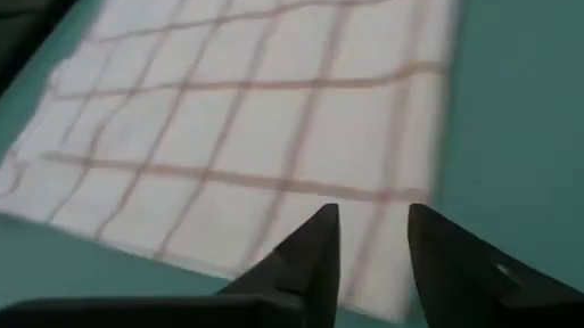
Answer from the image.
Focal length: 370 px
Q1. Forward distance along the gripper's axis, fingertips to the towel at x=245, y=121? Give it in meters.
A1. approx. 0.114 m

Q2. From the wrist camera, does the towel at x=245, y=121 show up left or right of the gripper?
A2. left

